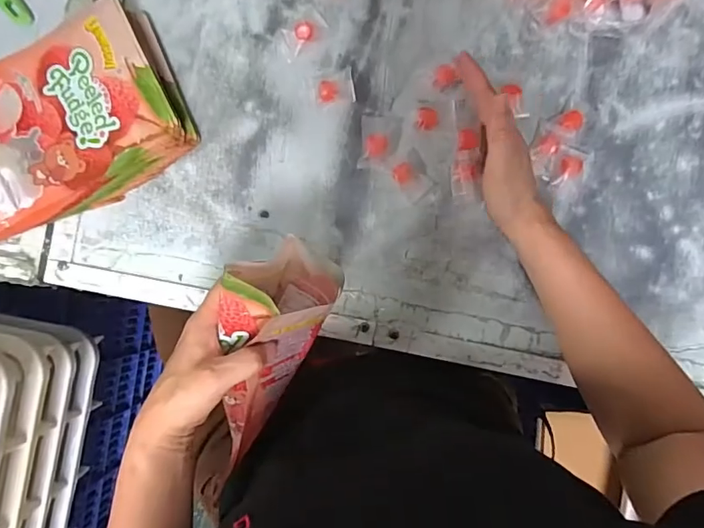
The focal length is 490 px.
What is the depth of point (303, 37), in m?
0.51
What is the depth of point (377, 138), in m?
0.51
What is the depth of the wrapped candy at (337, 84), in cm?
51.4
